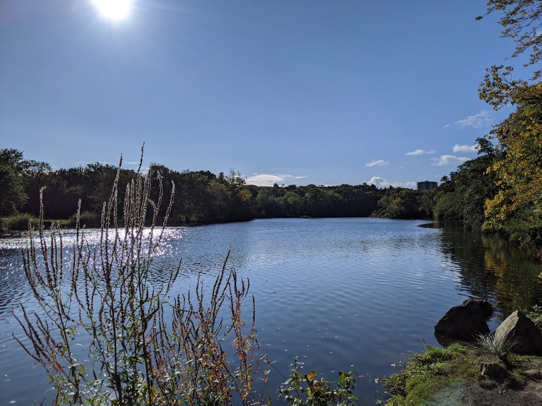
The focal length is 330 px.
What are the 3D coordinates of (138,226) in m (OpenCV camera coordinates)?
(-1.38, 0.25, 3.48)

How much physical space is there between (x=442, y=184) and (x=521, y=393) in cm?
7846

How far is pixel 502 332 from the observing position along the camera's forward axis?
7.97 metres

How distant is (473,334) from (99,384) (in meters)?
9.60

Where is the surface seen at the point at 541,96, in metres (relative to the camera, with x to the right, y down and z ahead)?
(8.24, -3.26, 10.15)

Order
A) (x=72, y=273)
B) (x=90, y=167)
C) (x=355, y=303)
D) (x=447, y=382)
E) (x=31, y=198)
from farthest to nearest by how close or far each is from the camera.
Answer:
(x=90, y=167)
(x=31, y=198)
(x=355, y=303)
(x=447, y=382)
(x=72, y=273)

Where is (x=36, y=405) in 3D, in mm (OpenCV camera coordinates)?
(-4627, 3997, 6566)

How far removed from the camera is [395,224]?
69375 mm

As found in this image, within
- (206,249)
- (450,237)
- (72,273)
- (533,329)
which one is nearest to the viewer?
(72,273)

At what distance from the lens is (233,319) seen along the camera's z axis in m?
4.08

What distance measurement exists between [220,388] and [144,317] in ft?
4.99

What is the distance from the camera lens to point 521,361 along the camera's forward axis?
6820mm

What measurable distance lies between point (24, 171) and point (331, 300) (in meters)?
73.9

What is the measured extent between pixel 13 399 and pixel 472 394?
28.9 feet

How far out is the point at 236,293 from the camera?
14.1 feet

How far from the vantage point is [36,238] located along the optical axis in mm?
31875

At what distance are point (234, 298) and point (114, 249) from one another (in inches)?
394

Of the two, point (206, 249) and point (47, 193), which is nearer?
point (206, 249)

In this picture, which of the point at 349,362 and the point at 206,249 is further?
the point at 206,249

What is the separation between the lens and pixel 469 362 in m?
6.95

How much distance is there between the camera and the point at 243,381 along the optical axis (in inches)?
166

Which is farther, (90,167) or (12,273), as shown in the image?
(90,167)

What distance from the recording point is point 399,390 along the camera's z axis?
6566 mm
